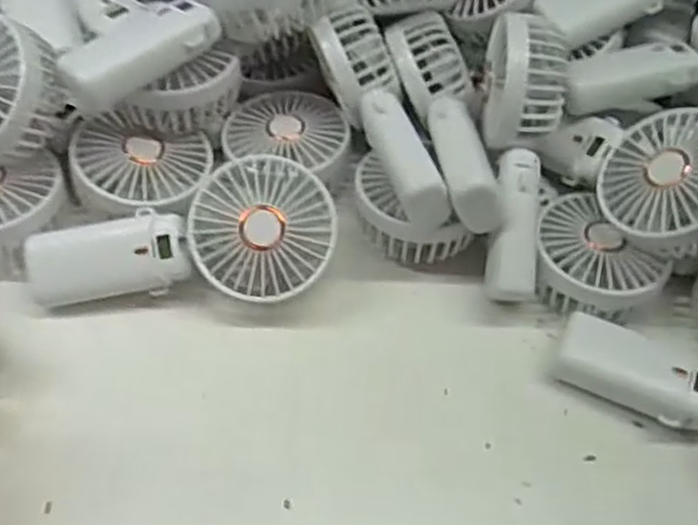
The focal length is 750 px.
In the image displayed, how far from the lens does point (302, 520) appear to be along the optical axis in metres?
0.40

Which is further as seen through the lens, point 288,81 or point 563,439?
point 288,81

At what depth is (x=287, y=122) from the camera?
520mm

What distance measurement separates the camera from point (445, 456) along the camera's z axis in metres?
0.43

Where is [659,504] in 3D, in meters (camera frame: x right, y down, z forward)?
(0.172, 0.134, 0.416)

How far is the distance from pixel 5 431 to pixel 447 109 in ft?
1.04

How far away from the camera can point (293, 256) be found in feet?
1.50

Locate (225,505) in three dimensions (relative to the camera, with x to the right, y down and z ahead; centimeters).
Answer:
(-6.5, 12.7, 40.3)

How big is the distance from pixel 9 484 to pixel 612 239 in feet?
1.22

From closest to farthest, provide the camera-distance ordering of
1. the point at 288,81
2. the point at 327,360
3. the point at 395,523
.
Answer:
the point at 395,523, the point at 327,360, the point at 288,81

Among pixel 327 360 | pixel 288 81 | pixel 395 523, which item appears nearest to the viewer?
pixel 395 523

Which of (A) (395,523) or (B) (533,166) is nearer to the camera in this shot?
(A) (395,523)

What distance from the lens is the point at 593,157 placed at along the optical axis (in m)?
0.48

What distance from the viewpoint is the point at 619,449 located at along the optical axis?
43.3 centimetres

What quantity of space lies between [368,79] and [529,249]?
0.506 feet

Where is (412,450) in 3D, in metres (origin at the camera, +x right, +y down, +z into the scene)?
(0.036, 0.105, 0.426)

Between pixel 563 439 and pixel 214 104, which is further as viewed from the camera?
pixel 214 104

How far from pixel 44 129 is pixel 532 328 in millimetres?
329

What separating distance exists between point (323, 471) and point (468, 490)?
8.0cm

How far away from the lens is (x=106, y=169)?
48.2cm

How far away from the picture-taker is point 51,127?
48.8 cm

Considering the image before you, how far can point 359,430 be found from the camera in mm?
432

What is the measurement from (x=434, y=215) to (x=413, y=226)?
0.02 meters
